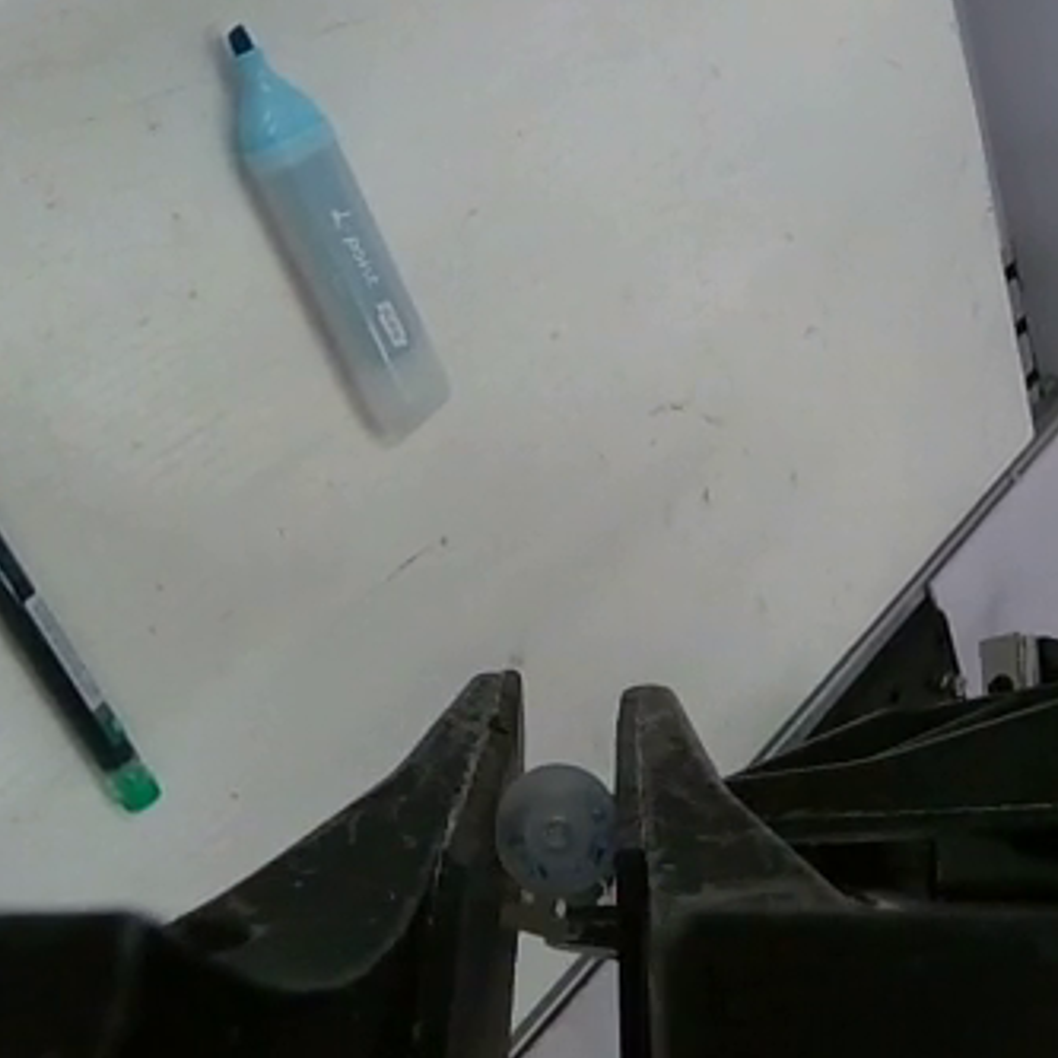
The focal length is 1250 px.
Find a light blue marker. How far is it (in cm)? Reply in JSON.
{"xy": [335, 243], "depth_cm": 30.6}
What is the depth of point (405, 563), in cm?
34.8
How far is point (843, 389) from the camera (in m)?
0.495
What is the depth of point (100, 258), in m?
0.277
